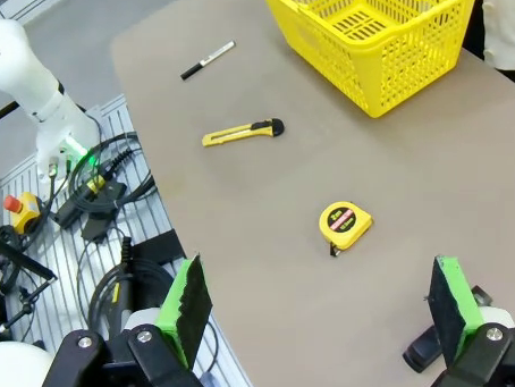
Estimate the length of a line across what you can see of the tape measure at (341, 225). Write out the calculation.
Physical size ≈ 5.9 cm
Edges: (325, 209), (356, 240)
Apparent size = √((356 - 325)² + (240 - 209)²) = 44 px
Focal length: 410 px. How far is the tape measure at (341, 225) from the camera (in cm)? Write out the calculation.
Depth = focal length · physical size / apparent size = 410 · 5.9 / 44 = 55.0 cm
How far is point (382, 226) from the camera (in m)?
0.542
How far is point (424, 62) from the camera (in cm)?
60.3
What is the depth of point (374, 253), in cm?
52.0
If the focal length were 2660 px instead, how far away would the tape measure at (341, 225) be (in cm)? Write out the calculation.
Depth = focal length · physical size / apparent size = 2660 · 5.9 / 44 = 356.7 cm
